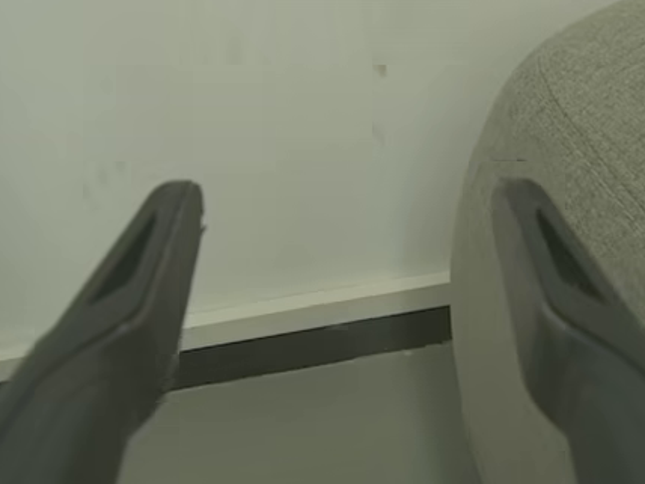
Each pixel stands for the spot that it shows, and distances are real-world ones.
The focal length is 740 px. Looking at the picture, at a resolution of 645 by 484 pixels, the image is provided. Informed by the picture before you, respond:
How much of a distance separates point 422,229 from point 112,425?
17.97 inches

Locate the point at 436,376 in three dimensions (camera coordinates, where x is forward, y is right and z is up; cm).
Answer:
(57.0, 8.9, -10.4)

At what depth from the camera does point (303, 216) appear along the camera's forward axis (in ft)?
1.694

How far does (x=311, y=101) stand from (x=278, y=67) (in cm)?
3.2

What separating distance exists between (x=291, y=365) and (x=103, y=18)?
11.92 inches

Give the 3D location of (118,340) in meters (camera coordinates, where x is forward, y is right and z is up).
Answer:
(0.085, -0.023, -0.011)

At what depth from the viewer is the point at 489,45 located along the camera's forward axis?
448 mm

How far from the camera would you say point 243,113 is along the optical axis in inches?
18.38

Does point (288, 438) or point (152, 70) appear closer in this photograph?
point (152, 70)

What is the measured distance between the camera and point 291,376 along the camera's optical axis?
1.949 feet

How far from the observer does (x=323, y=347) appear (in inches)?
23.03

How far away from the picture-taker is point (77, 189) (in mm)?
492

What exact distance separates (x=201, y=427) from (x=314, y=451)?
9.3cm

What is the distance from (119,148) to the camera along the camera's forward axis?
47.6 cm

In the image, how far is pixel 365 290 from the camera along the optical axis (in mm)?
553

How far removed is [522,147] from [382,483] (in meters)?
0.312

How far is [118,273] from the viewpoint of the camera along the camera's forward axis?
0.309 ft

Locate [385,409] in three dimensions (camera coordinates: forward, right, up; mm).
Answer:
(559, 48, -126)

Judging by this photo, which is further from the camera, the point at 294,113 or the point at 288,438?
the point at 288,438

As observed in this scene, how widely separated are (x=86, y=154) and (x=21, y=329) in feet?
0.532
